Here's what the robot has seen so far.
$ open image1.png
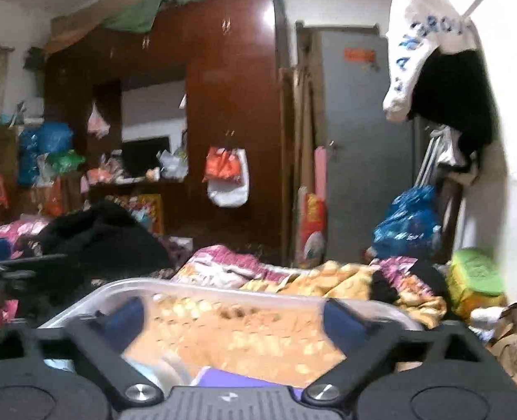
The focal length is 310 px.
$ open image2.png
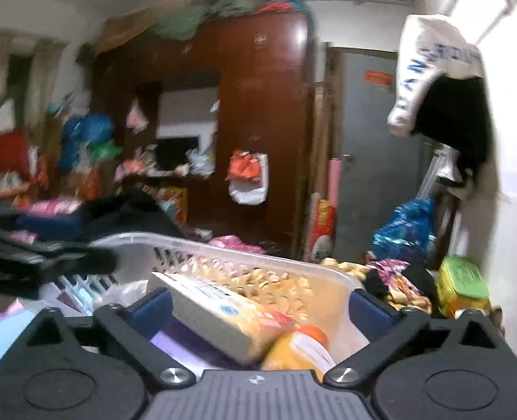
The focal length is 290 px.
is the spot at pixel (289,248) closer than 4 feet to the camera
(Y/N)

N

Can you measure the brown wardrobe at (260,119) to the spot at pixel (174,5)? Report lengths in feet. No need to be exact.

About 6 feet

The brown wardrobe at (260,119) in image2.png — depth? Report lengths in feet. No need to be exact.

About 8 feet

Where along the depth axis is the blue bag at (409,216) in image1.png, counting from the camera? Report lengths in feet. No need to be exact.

About 5 feet

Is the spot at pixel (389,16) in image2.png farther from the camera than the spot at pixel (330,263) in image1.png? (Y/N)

Y

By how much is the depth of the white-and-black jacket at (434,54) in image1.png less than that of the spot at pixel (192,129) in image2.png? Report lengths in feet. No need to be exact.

7 feet

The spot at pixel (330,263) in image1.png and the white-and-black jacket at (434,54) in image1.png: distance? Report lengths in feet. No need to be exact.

About 3 feet

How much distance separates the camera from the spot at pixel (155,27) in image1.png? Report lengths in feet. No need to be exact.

About 8 feet

